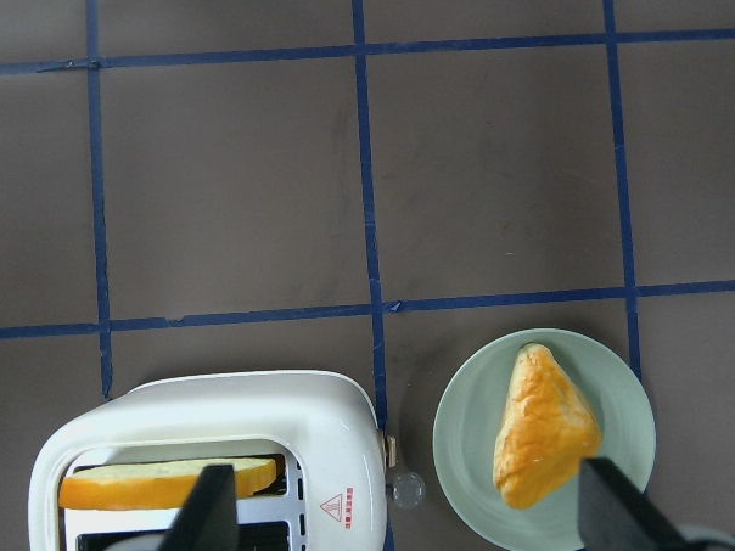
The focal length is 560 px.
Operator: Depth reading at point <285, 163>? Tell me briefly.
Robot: From where the picture was taken, point <285, 163> is about 51.3 cm away.
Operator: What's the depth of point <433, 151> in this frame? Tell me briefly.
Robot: The z-distance from the camera to point <433, 151> is 51.8 cm.
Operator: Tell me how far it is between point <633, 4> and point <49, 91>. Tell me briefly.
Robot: The distance of point <633, 4> from point <49, 91> is about 54.7 cm.
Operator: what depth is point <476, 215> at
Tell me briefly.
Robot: From the lens, point <476, 215> is about 51.9 cm away.
